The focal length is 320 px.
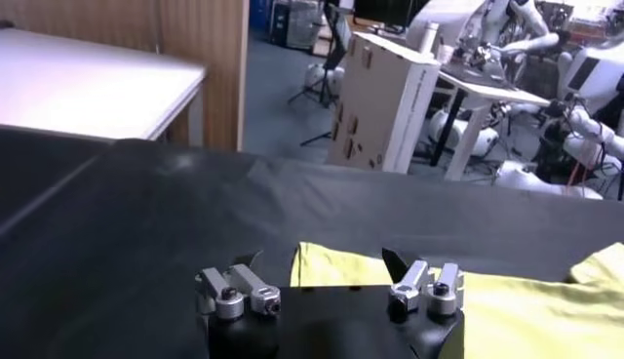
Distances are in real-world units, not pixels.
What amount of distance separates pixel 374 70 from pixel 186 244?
1.18 m

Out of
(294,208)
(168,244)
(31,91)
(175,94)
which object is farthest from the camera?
(175,94)

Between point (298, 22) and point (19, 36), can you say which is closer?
point (19, 36)

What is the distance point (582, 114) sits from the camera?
4.747ft

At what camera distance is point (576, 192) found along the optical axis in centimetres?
187.1

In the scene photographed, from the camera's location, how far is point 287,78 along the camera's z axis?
13.053 ft

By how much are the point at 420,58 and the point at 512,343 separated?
1043 mm

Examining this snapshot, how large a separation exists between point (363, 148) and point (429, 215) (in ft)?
3.32

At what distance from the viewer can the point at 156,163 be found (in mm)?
433

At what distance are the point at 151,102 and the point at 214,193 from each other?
364mm

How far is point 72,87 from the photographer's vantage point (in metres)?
0.63

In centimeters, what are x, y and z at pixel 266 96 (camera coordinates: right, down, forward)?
(-47.4, -86.7, 329.0)

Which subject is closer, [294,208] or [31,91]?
[294,208]

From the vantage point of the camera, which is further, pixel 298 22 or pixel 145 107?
pixel 298 22

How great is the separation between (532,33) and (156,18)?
2.54 metres

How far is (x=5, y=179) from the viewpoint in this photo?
0.35m

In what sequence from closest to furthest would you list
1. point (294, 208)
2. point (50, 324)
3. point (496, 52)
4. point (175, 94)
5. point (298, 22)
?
point (50, 324) → point (294, 208) → point (175, 94) → point (496, 52) → point (298, 22)

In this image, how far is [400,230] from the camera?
398 mm

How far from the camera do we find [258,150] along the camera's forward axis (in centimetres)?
228.0

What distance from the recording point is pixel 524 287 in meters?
0.34

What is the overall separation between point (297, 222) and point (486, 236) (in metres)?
0.25

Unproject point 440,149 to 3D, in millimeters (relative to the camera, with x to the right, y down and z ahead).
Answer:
(982, -237, 2455)

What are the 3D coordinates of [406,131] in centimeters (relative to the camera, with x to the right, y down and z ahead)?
(34.1, -18.0, 116.5)
